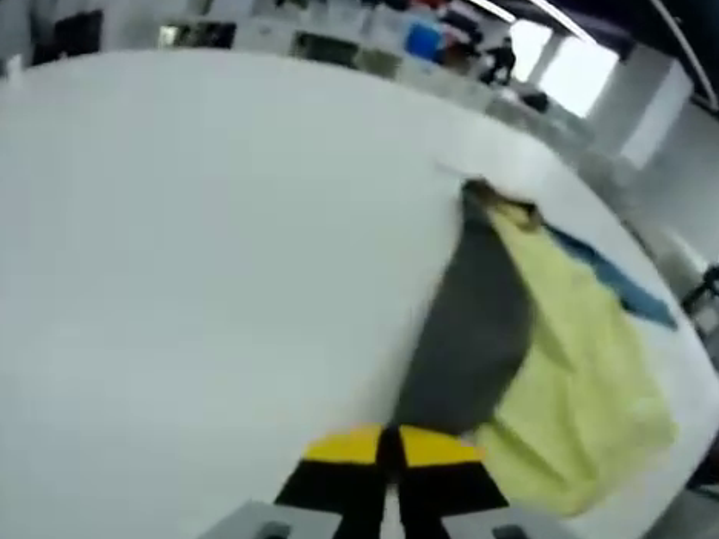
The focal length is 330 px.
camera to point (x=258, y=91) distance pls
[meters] 0.557 m.
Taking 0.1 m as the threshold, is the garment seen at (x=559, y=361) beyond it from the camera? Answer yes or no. Yes.
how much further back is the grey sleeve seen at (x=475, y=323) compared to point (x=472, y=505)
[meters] 0.186 m.
